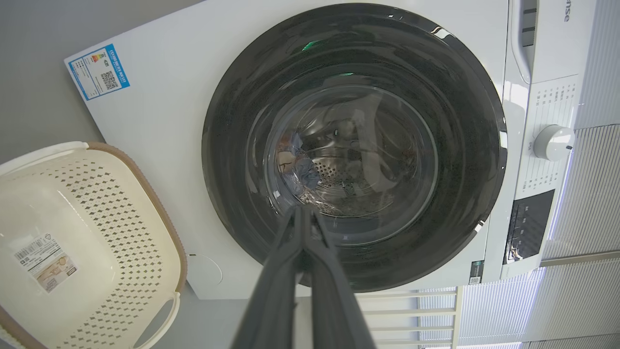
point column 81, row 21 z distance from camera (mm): 381
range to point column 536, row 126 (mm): 321
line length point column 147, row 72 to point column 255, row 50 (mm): 198
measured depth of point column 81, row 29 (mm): 384
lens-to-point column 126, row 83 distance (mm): 381
